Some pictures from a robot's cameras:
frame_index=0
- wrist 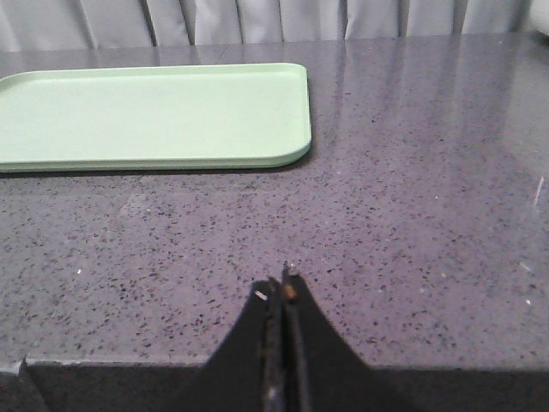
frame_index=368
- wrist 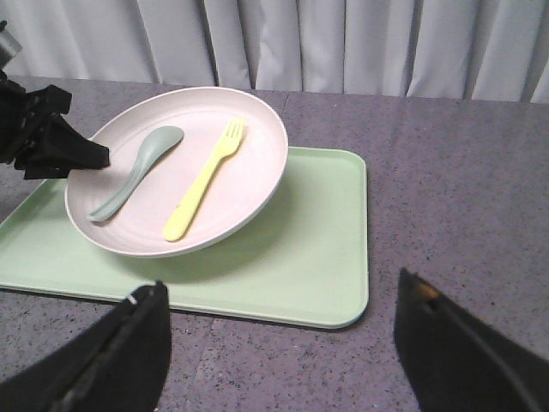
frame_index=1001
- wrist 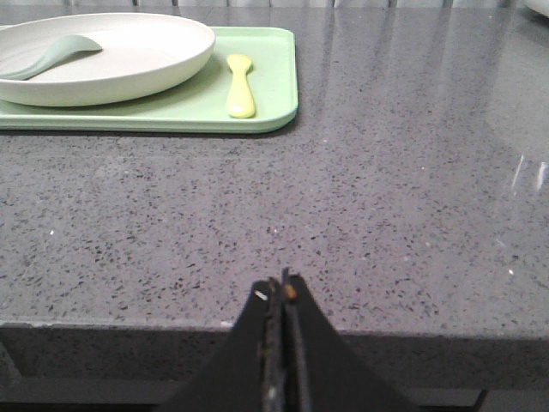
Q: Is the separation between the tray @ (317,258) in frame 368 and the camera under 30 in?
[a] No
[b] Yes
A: b
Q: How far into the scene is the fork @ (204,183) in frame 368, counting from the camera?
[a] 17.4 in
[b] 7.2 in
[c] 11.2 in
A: a
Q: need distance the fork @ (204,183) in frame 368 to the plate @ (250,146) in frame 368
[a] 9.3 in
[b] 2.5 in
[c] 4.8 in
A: b
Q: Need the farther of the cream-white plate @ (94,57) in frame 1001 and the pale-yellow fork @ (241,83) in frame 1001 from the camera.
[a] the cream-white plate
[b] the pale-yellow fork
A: a
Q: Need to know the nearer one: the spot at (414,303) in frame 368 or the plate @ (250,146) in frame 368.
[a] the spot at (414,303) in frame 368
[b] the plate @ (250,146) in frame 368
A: a
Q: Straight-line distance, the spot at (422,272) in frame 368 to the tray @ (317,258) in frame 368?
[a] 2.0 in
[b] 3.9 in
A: b
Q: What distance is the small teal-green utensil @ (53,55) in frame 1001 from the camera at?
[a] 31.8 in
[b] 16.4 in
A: b
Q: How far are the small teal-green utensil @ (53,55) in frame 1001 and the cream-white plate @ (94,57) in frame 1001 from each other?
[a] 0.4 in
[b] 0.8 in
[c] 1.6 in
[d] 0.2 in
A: c
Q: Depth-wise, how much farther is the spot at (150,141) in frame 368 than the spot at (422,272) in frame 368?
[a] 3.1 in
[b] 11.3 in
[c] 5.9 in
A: a
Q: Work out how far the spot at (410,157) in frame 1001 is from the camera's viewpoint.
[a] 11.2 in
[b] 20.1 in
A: a
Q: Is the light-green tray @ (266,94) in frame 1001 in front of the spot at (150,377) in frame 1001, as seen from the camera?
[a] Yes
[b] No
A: b
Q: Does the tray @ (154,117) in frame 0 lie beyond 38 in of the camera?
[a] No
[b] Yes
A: a
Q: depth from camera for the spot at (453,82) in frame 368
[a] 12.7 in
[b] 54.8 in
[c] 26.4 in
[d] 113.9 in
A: c
